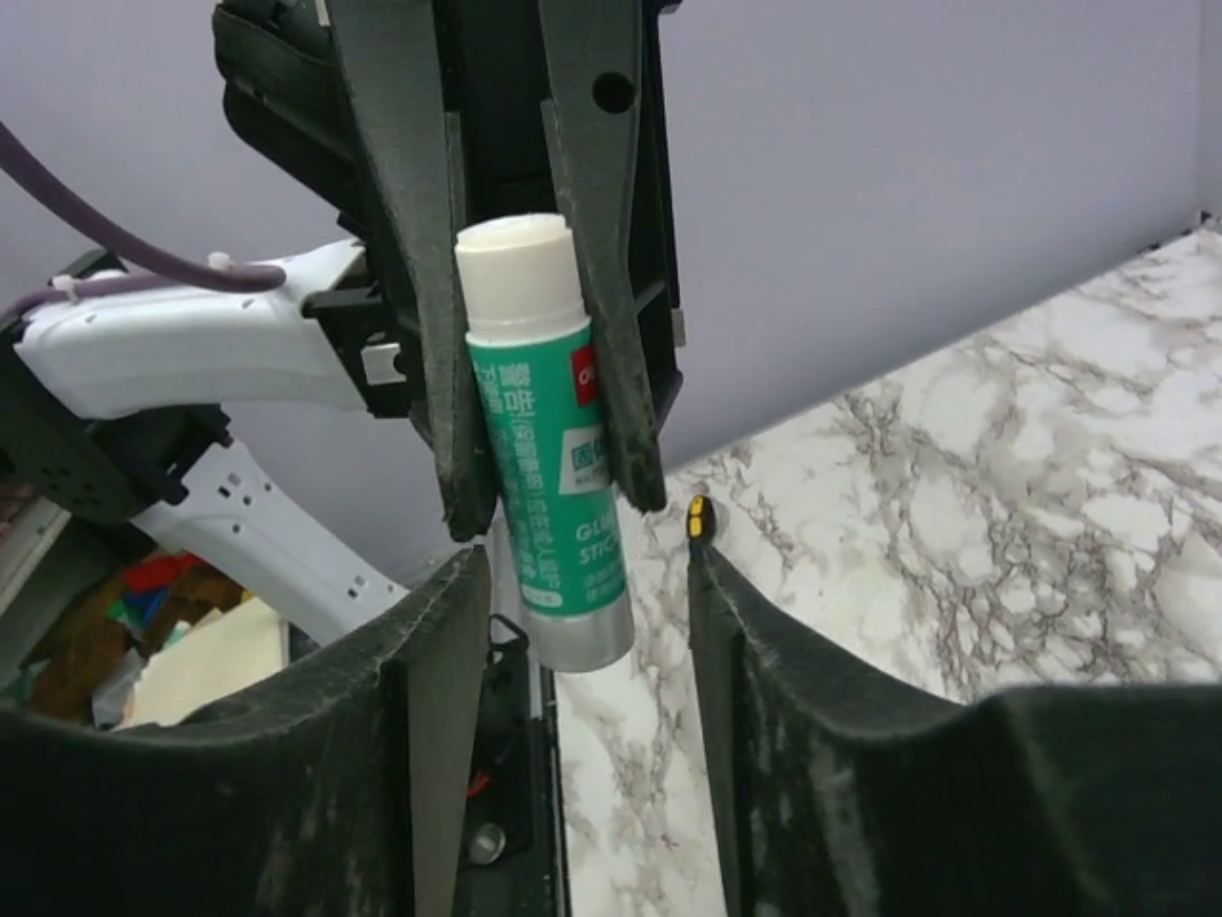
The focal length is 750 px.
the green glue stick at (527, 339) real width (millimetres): 16
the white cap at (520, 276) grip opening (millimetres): 16
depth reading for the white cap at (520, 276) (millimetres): 101
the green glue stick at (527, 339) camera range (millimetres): 104
